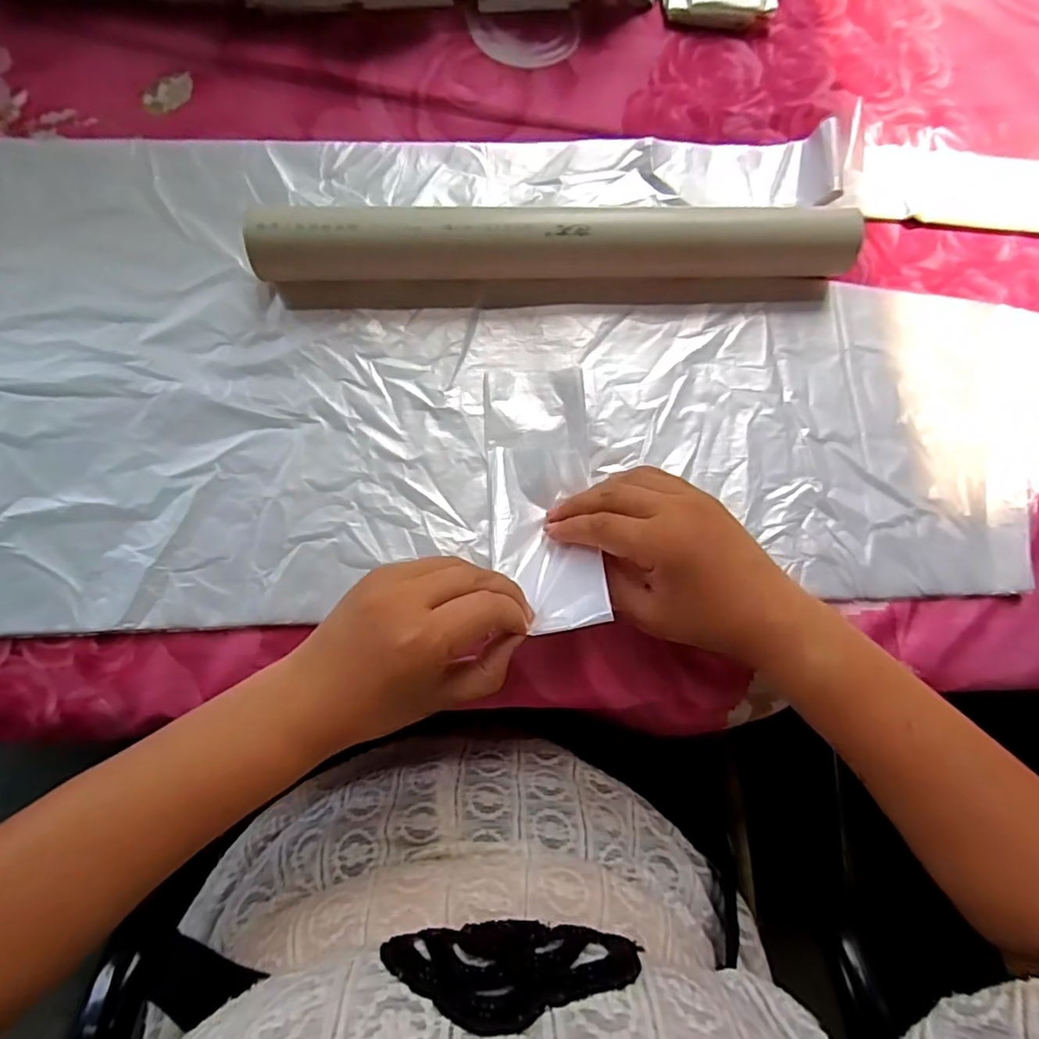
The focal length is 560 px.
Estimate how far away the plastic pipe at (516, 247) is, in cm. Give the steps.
Endpoints: (245, 243), (861, 243)
Actual span ≈ 36.5 cm
Span in pixels = 861 − 245 = 616 px
Depth = focal length × actual span / span in pixels = 560 × 36.5 / 616 = 33.2 cm
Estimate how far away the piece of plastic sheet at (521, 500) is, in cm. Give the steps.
Endpoints: (524, 372), (558, 632)
Actual span ≈ 14.9 cm
Span in pixels = √((558 − 524)² + (632 − 372)²) = 262 px
Depth = focal length × actual span / span in pixels = 560 × 14.9 / 262 = 31.8 cm
